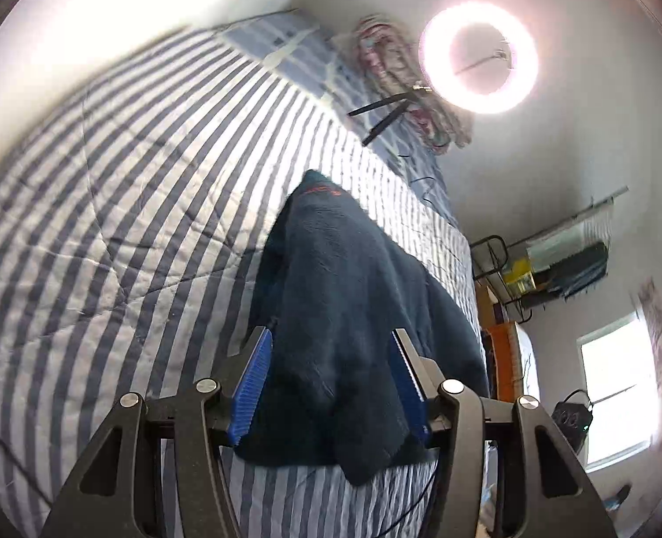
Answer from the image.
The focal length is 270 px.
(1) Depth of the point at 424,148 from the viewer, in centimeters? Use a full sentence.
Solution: In camera coordinates, the point at 424,148 has a depth of 112.2 cm.
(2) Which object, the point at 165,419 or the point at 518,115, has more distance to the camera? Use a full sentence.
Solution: Of the pair the point at 165,419 and the point at 518,115, the one farther out is the point at 518,115.
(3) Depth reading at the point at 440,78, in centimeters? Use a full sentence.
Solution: The range from the camera to the point at 440,78 is 41.3 cm.
